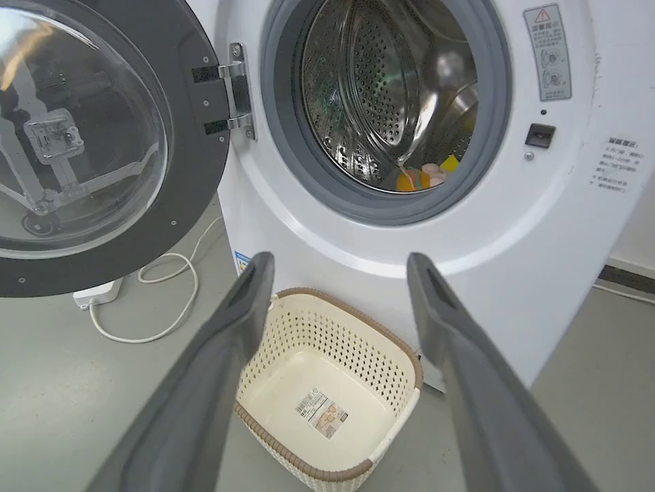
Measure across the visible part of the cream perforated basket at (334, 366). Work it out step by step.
Actual size ≈ 25.2 cm
Endpoints: (277, 459), (366, 316)
Apparent size = √((366 - 277)² + (459 - 316)²) = 168 px
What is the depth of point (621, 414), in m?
0.566
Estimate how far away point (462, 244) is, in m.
0.432
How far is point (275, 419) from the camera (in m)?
0.575
